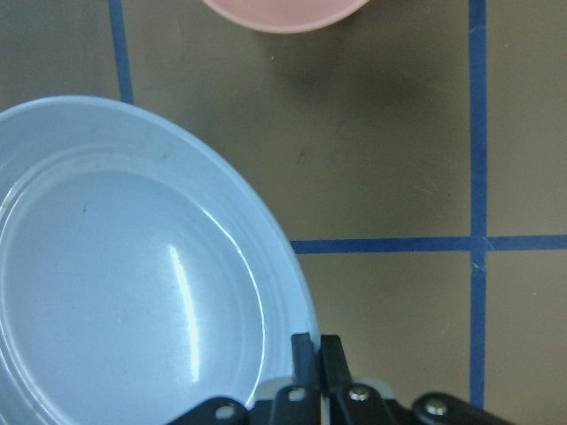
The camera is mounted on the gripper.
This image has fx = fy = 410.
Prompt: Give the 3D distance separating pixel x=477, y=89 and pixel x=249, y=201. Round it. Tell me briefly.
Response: Just about 0.17 metres.

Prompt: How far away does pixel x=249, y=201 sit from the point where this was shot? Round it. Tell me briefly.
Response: The camera is 0.17 metres from pixel x=249, y=201.

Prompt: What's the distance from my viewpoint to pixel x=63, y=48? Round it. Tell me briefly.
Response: Maybe 0.30 metres.

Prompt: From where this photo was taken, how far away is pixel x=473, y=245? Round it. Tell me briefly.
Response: About 0.27 metres from the camera.

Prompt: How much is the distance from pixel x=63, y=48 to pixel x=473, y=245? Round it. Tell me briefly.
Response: Estimated: 0.32 metres.

